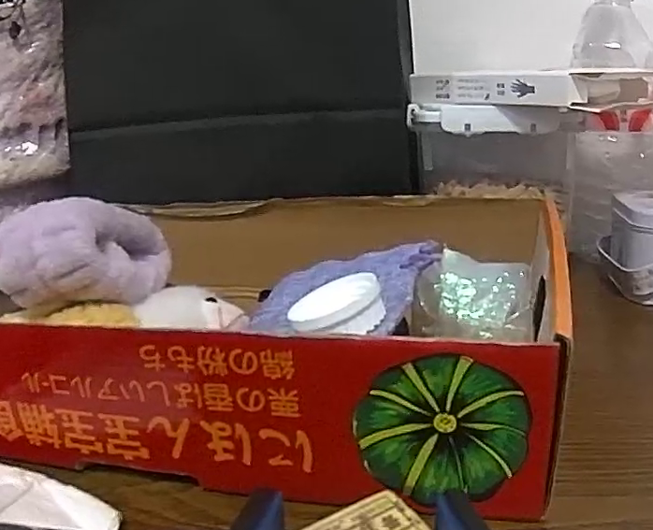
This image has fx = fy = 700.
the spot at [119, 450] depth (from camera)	26.3 cm
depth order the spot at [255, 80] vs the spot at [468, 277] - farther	the spot at [255, 80]
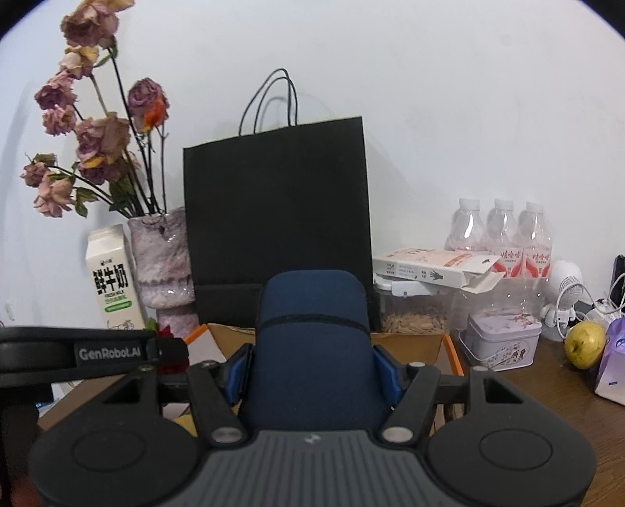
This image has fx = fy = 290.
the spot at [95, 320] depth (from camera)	63.2 cm
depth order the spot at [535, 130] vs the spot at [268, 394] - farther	the spot at [535, 130]
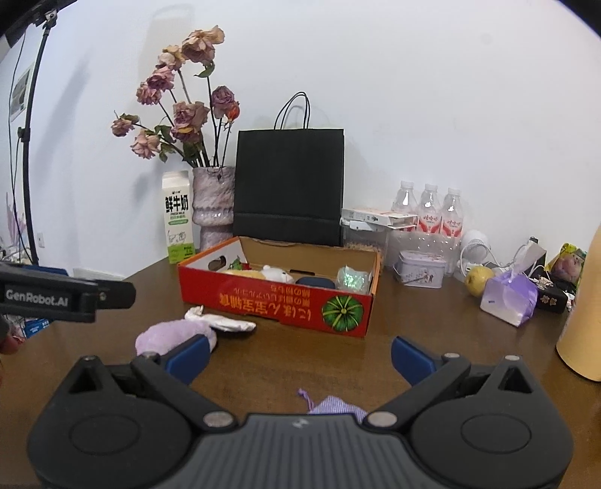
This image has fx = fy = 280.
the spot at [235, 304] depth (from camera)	43.5 cm
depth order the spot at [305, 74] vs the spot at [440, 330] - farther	the spot at [305, 74]
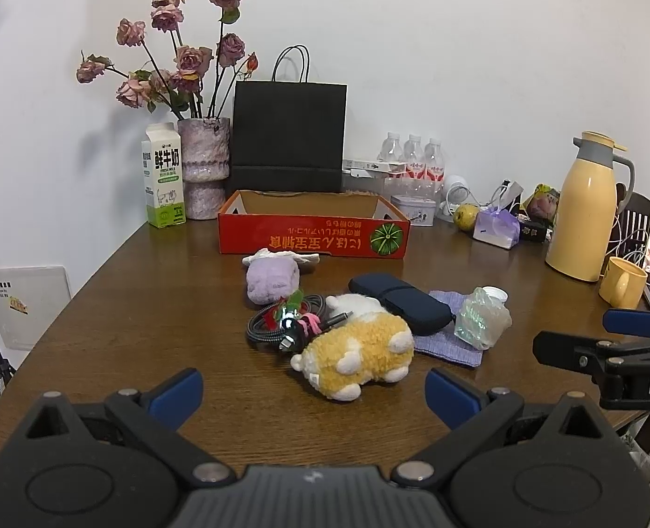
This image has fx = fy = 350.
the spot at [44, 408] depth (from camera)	6.5 cm
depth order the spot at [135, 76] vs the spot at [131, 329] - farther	the spot at [135, 76]
